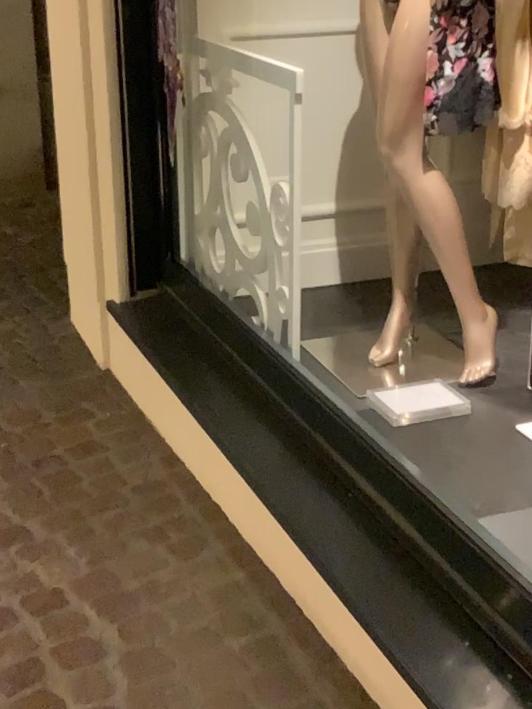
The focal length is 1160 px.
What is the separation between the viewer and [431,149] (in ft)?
11.1

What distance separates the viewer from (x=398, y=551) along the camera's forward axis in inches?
83.6

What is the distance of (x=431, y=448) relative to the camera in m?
3.01

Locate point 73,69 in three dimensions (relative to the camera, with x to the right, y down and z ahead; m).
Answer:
(-0.58, -0.85, 3.39)

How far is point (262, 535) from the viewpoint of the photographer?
2.51 meters

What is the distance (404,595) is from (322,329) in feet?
6.48

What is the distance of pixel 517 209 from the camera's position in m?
3.39

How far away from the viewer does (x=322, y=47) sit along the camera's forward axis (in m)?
3.35

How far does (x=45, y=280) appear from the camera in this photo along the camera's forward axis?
4.55m

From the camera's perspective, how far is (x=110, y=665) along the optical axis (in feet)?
7.36

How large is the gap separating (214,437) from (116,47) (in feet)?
4.04

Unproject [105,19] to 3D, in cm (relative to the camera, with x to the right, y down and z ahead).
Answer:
(-46, -96, 323)

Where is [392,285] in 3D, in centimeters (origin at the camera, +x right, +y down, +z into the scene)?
(37, -20, 332)

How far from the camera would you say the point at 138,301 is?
341 cm
